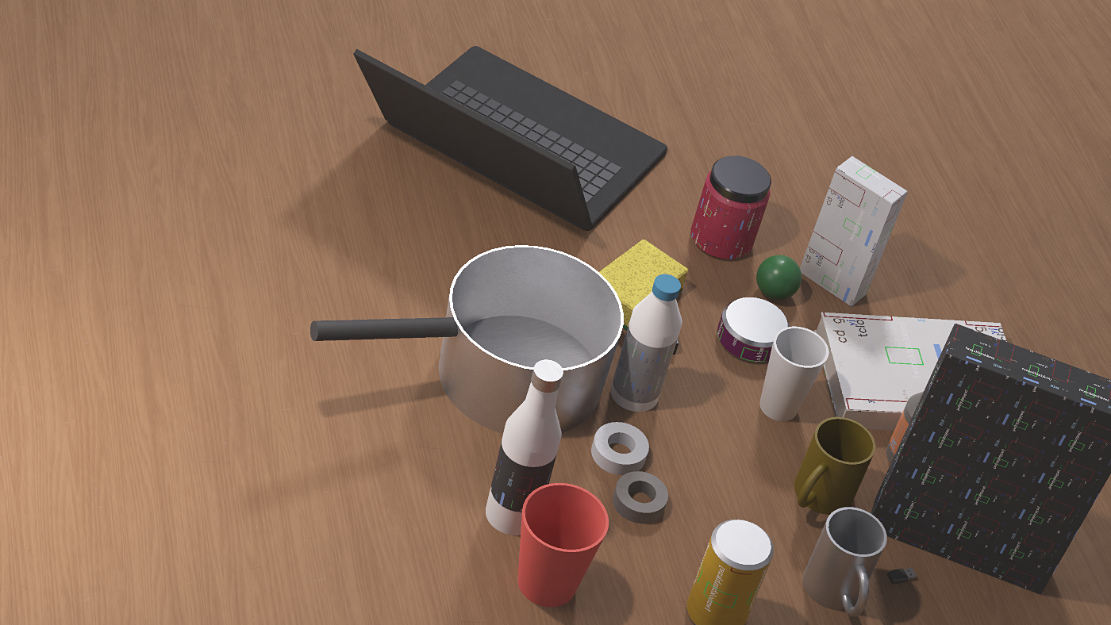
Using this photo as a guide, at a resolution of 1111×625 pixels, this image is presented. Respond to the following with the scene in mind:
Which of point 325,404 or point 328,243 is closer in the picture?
point 325,404

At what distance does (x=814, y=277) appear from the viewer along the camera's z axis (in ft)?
8.115

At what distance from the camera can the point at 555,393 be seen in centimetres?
197.1

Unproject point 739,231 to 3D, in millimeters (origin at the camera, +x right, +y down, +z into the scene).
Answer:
(231, -101, 2440)

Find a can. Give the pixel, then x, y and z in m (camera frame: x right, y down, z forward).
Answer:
[730, 574], at (0.179, 0.268, 1.978)

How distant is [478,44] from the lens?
106.64 inches

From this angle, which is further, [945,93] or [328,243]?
[945,93]

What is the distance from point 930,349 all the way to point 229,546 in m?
0.898

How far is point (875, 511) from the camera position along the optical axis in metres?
2.174

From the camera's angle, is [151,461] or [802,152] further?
[802,152]

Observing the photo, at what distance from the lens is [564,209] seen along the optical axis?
2.443 metres

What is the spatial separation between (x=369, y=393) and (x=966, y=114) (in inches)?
41.86

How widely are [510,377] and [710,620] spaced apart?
0.344 meters

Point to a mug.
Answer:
(845, 560)

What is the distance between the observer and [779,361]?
222.5 cm

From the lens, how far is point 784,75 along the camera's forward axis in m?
2.782

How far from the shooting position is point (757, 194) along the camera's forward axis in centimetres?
240.6

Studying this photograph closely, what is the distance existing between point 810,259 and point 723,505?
0.422 metres

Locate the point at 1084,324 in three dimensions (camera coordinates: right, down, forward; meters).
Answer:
(0.686, 0.016, 2.512)
